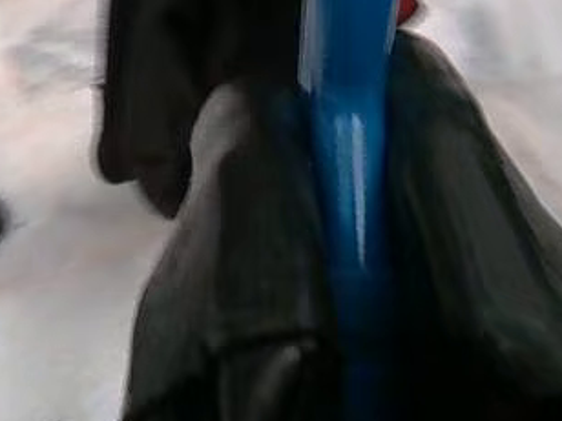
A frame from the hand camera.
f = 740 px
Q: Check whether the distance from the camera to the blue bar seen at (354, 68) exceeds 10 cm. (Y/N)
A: N
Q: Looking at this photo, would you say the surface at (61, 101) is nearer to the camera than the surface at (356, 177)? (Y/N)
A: N
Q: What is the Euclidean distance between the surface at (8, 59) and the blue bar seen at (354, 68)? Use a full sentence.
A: A string stretched from the surface at (8, 59) to the blue bar seen at (354, 68) would measure 84.2 cm.
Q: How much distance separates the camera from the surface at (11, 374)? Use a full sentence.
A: Seen from the camera, the surface at (11, 374) lies at a depth of 75.0 cm.
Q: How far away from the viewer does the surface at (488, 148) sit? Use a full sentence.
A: Along the camera's viewing axis, the surface at (488, 148) is 7.4 cm out.
